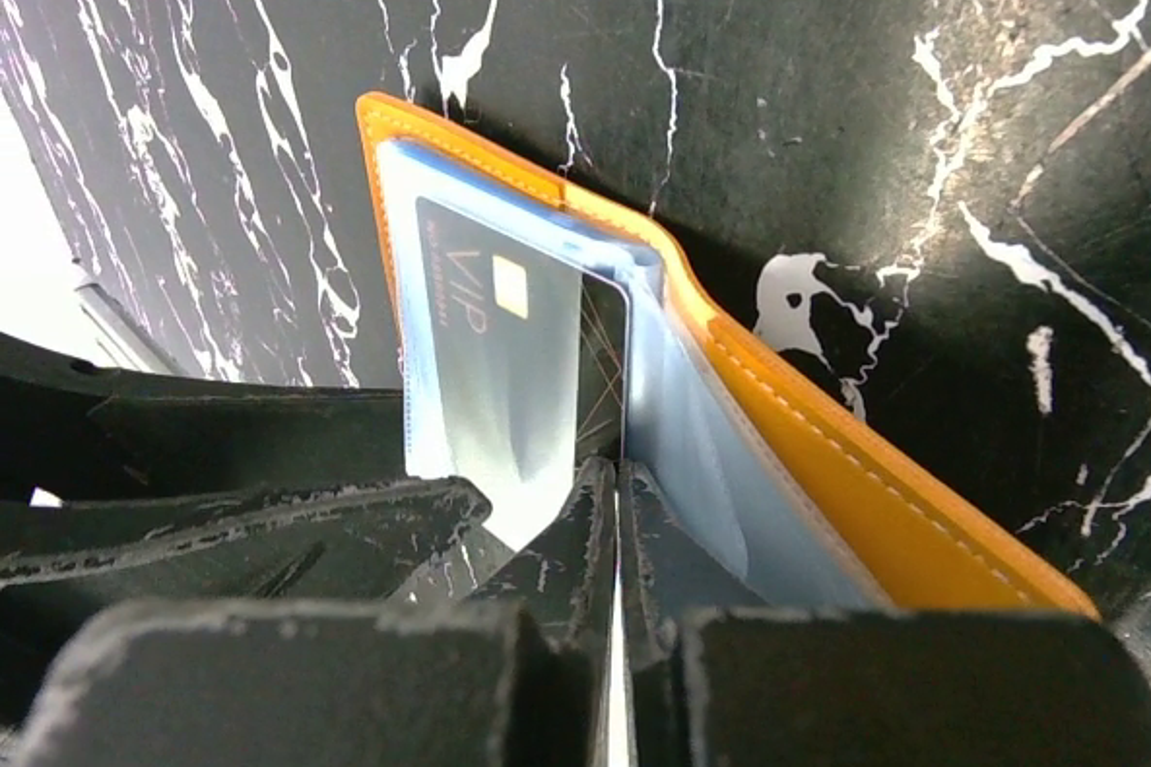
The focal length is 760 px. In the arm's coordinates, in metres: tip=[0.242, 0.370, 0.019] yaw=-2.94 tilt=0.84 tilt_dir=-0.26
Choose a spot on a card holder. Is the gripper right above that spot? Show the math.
Card holder: at (934, 554)
Going straight down, the gripper lands at: (646, 465)
Offset right in the picture: about 0.062 m
Offset up in the picture: about 0.026 m (measured in the arm's xy plane; from this camera angle, the point appears below the landing spot)
Picture right, in the arm's axes = (cos(yaw), sin(yaw)) = (cos(-2.94), sin(-2.94)) = (-0.980, -0.200)
Picture up, in the arm's axes = (-sin(yaw), cos(yaw)) = (0.200, -0.980)
Move = offset right * picture right + offset up * picture up = 0.062 * (-0.980, -0.200) + 0.026 * (0.200, -0.980) = (-0.056, -0.038) m
Goal = tip + move = (0.242, 0.370) + (-0.056, -0.038) = (0.186, 0.332) m
Distance to move = sqrt((-0.056)^2 + (-0.038)^2) = 0.068 m
Lined up (within 0.02 m)? 0.068 >= 0.02, so no
